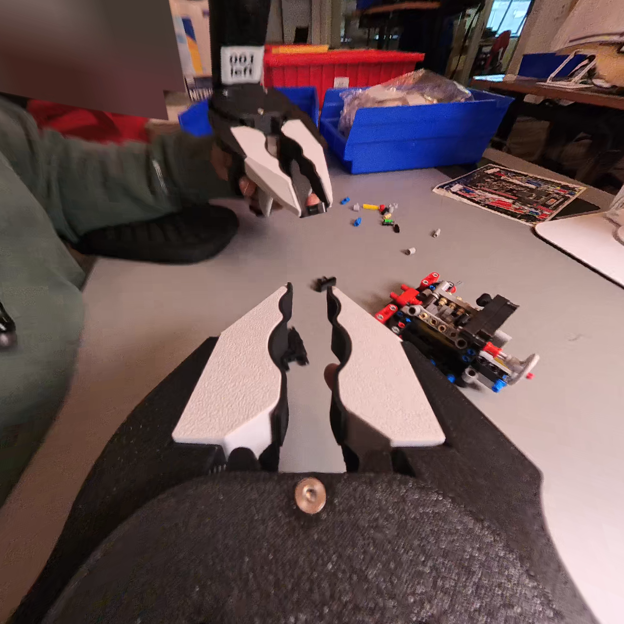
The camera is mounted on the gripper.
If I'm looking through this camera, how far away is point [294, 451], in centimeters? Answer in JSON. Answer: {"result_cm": 16.7}
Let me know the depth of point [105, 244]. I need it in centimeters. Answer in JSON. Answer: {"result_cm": 31.1}
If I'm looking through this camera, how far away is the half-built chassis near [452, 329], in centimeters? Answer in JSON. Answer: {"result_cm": 19.0}
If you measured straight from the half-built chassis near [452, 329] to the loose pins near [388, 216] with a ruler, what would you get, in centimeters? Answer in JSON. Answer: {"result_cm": 23.5}
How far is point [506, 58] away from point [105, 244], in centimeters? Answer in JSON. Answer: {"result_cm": 703.4}
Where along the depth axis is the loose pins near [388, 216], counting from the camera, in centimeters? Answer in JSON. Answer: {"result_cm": 37.2}
